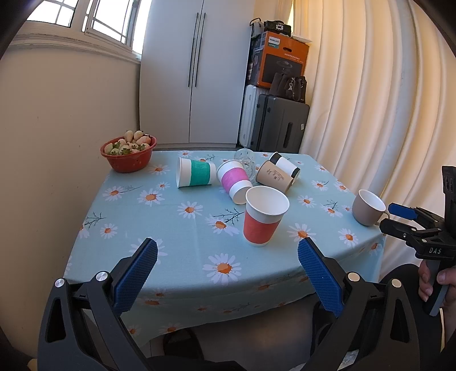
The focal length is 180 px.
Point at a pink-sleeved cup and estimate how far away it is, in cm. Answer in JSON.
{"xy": [234, 181], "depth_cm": 39.1}
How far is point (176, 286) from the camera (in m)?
0.227
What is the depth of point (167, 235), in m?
0.306
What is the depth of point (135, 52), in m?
1.006
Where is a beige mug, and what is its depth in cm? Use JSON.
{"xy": [368, 206], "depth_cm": 34.7}
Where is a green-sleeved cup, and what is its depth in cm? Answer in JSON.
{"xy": [195, 172], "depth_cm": 41.1}
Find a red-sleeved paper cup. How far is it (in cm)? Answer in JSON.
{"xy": [264, 217], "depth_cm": 25.7}
